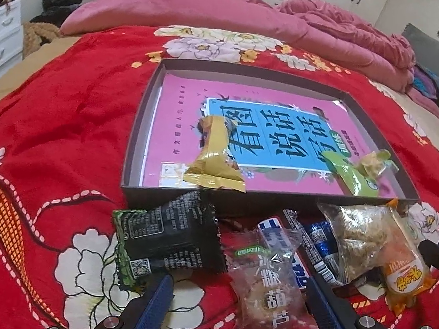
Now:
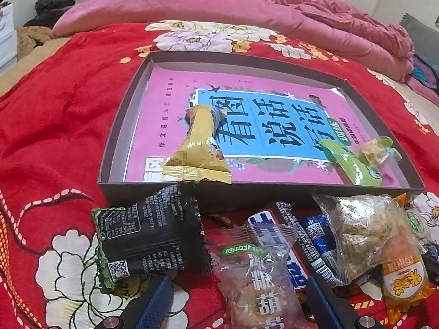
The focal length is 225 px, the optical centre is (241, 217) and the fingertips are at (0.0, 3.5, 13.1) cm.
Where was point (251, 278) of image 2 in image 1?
[260, 276]
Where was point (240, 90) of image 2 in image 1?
[249, 100]
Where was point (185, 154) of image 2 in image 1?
[204, 163]
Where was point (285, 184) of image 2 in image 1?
[290, 193]
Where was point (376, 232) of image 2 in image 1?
[373, 238]
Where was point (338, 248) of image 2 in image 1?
[339, 251]
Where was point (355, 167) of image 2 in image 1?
[355, 178]
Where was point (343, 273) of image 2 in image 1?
[343, 274]
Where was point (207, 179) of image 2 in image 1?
[224, 187]
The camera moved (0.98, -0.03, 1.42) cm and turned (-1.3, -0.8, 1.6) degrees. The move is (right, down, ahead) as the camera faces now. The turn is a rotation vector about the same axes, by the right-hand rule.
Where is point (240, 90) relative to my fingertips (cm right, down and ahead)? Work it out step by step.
In image 1: (249, 100)
Lens distortion: too large to triangulate
Depth ≈ 24.2 cm
Right of the camera ≈ -0.1 cm
Down from the camera ≈ -15.6 cm
Offset = (right, down, depth) - fingertips = (-0.1, -15.6, 24.2) - (0.0, 3.5, 13.1) = (-0.1, -19.1, 11.1) cm
Is that point where the fingertips would close? no
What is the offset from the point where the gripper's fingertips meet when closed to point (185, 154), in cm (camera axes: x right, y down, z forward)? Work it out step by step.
In image 1: (204, 163)
Lens distortion: too large to triangulate
Depth ≈ 12.5 cm
Right of the camera ≈ -3.3 cm
Down from the camera ≈ -3.7 cm
Offset = (right, down, depth) - fingertips = (-3.3, -3.7, 12.5) - (0.0, 3.5, 13.1) = (-3.3, -7.2, -0.6) cm
Is that point where the fingertips would close? no
